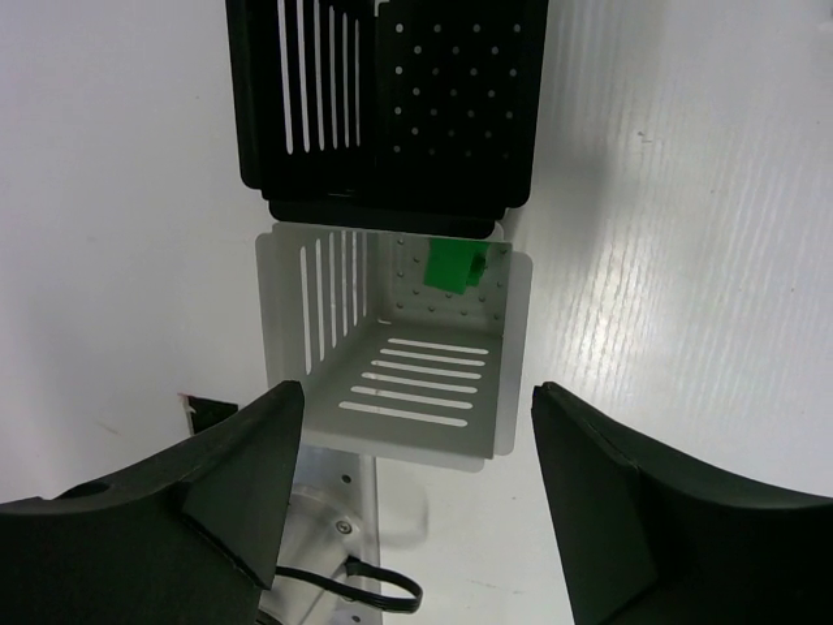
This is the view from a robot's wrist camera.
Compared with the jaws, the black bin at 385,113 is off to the left.
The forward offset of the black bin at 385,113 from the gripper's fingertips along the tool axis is 14.6cm.
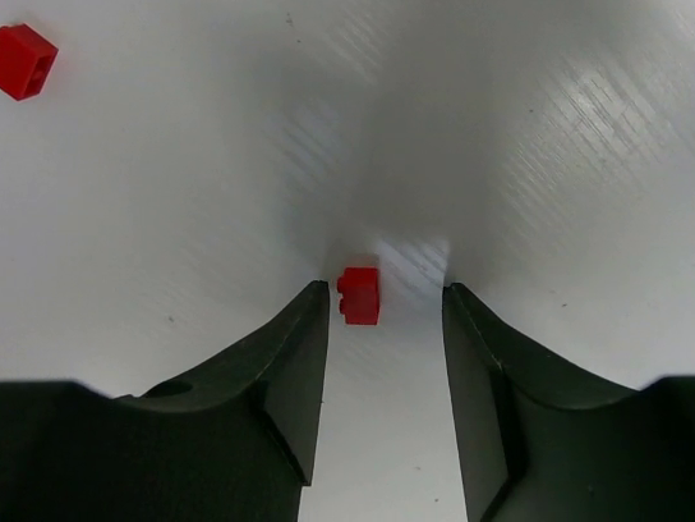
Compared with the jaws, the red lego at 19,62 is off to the left.
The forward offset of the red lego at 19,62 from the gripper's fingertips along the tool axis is 3.1cm.
